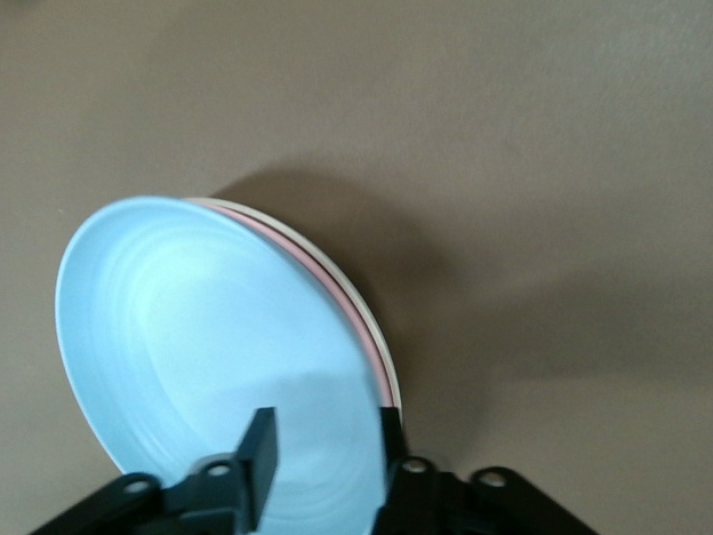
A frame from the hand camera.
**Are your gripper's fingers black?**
Yes, your gripper's fingers are black.

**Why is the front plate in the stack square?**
It isn't square; it's round.

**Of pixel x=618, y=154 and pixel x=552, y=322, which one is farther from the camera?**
Pixel x=552, y=322

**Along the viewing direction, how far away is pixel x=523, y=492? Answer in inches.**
4.0 in

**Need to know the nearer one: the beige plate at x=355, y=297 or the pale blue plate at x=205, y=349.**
The beige plate

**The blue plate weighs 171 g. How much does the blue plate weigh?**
The blue plate weighs 171 g.

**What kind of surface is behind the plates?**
A plain, greyish-beige surface.

